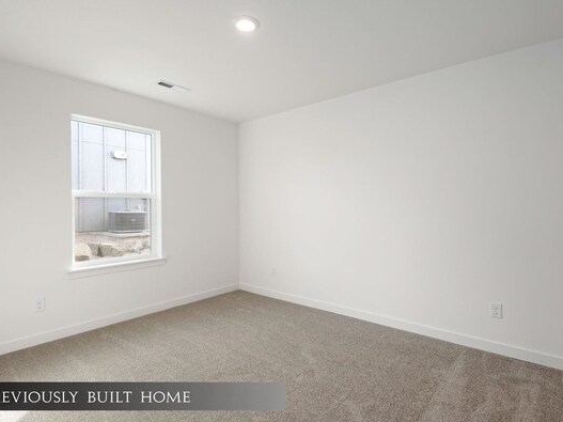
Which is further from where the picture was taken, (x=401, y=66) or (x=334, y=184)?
(x=334, y=184)

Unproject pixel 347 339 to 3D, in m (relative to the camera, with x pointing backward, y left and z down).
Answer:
(-3.02, -0.61, 1.17)

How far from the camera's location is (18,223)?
2842mm

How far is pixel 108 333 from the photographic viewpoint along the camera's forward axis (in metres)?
3.18

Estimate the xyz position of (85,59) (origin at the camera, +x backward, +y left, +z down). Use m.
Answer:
(-2.74, 1.60, -1.24)

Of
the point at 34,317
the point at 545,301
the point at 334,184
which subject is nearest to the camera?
the point at 545,301

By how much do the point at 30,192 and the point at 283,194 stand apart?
260 cm

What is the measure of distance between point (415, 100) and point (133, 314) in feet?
11.9

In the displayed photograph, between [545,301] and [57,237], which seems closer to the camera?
[545,301]

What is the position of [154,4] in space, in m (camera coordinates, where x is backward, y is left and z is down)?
(-2.03, 0.77, -1.25)

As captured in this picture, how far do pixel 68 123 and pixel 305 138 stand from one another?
2444 millimetres

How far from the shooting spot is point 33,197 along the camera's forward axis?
2921mm

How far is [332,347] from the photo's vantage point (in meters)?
2.85

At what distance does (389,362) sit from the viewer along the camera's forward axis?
101 inches

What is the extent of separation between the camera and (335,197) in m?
3.74

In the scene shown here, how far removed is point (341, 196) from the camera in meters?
3.69

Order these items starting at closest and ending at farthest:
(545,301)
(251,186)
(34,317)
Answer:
(545,301) → (34,317) → (251,186)

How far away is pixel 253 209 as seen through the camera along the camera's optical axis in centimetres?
465

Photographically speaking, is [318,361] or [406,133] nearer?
[318,361]

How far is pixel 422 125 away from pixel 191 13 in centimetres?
217

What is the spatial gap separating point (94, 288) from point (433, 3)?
146 inches

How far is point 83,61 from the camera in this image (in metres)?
2.78

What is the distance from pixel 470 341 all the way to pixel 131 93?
13.4 ft
